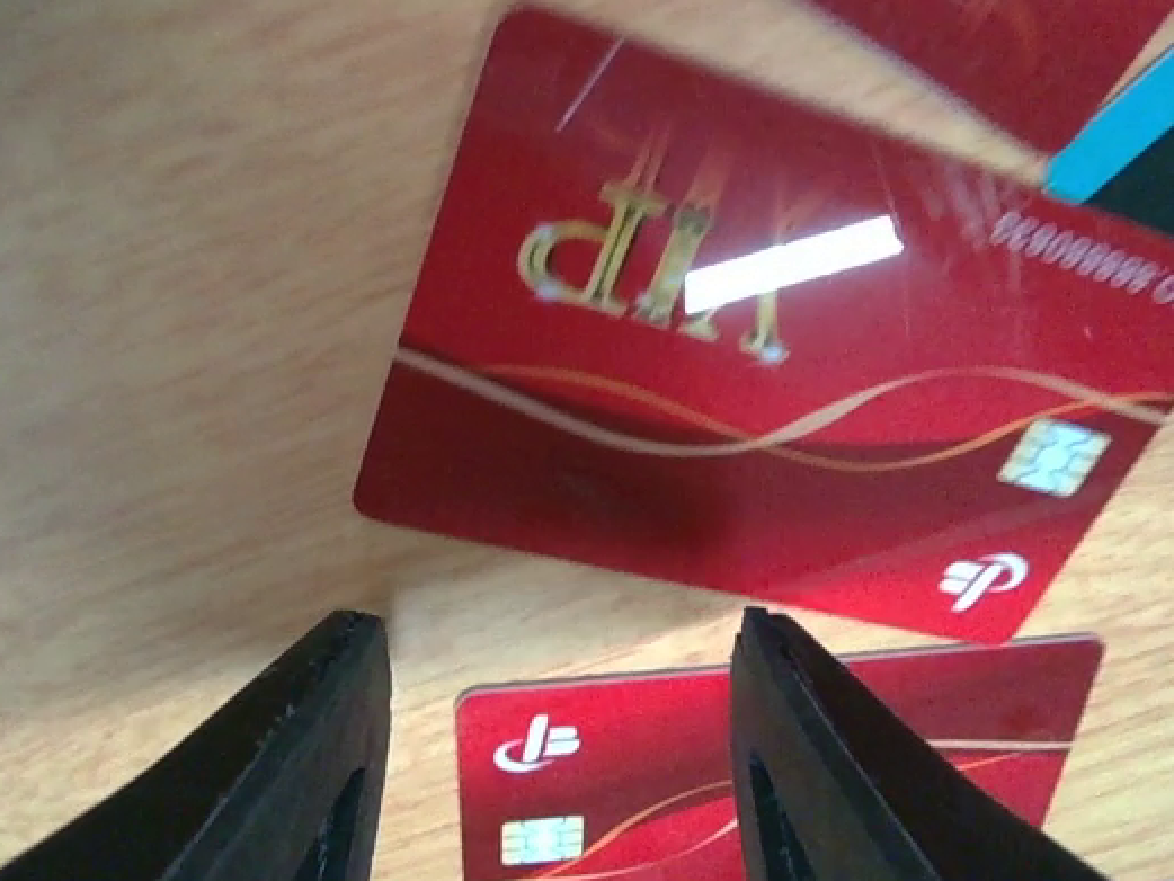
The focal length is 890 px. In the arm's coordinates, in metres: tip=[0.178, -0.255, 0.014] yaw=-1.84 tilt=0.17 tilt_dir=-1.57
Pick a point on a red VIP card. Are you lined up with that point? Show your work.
Red VIP card: at (737, 343)
Spot straight below the gripper: (550, 617)
Offset right in the picture: about 0.019 m
Offset up in the picture: about 0.034 m
Picture right, in the arm's axes = (cos(yaw), sin(yaw)) = (cos(-1.84), sin(-1.84)) = (-0.266, -0.964)
Picture up, in the arm's axes = (-sin(yaw), cos(yaw)) = (0.964, -0.266)
Move = offset right * picture right + offset up * picture up = 0.019 * (-0.266, -0.964) + 0.034 * (0.964, -0.266) = (0.028, -0.027) m
Goal = tip + move = (0.178, -0.255) + (0.028, -0.027) = (0.206, -0.282) m
Distance to move = sqrt(0.028^2 + (-0.027)^2) = 0.039 m
Lined up (within 0.02 m)? 0.039 >= 0.02, so no
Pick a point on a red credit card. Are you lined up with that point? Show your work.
Red credit card: at (593, 778)
Spot straight below the gripper: (550, 617)
Offset right in the picture: about 0.006 m
Offset up in the picture: about -0.028 m
Picture right, in the arm's axes = (cos(yaw), sin(yaw)) = (cos(-1.84), sin(-1.84)) = (-0.266, -0.964)
Picture up, in the arm's axes = (-sin(yaw), cos(yaw)) = (0.964, -0.266)
Move = offset right * picture right + offset up * picture up = 0.006 * (-0.266, -0.964) + (-0.028) * (0.964, -0.266) = (-0.029, 0.002) m
Goal = tip + move = (0.178, -0.255) + (-0.029, 0.002) = (0.149, -0.253) m
Distance to move = sqrt((-0.029)^2 + 0.002^2) = 0.029 m
Lined up (within 0.02 m)? 0.029 >= 0.02, so no
